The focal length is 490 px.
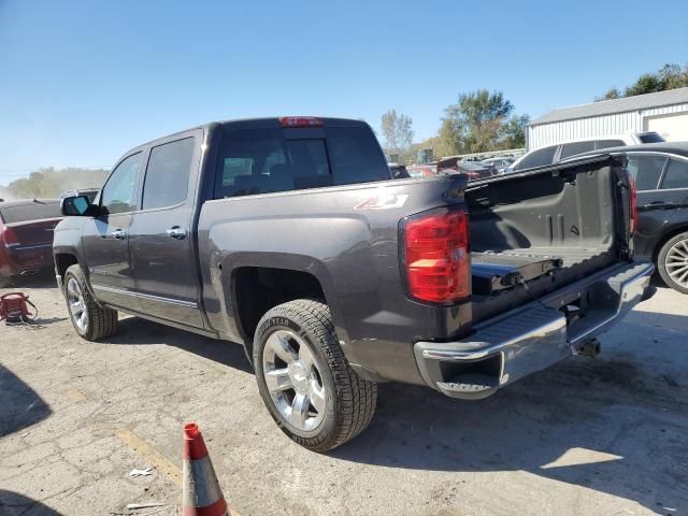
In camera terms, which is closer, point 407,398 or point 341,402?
point 341,402

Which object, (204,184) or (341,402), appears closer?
(341,402)

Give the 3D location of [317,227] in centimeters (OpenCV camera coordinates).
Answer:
(-14, -16, 258)

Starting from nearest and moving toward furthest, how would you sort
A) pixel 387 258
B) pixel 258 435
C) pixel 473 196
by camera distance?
1. pixel 387 258
2. pixel 258 435
3. pixel 473 196

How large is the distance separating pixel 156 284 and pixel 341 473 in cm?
220

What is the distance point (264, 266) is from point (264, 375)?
28.9 inches

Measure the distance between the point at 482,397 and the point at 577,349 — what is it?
807 millimetres

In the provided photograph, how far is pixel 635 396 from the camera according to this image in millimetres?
3305

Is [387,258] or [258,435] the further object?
[258,435]

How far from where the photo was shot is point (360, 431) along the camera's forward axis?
2840 mm

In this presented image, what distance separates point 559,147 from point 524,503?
8.68 m

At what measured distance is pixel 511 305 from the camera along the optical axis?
271cm

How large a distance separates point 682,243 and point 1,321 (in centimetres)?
888

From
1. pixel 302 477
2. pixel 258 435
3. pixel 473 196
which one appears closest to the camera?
pixel 302 477

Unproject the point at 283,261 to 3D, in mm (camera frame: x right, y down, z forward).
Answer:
(-343, 21, 2787)

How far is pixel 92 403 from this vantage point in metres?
4.00

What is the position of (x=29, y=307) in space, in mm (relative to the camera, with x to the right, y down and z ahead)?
(-5055, 804, 7938)

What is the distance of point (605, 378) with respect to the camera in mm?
3586

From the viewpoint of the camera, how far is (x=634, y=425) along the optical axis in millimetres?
2963

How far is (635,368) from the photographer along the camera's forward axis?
3719 millimetres

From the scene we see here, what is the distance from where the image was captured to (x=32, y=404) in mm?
4098

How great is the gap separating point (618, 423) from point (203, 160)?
125 inches

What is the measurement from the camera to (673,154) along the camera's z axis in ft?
18.7
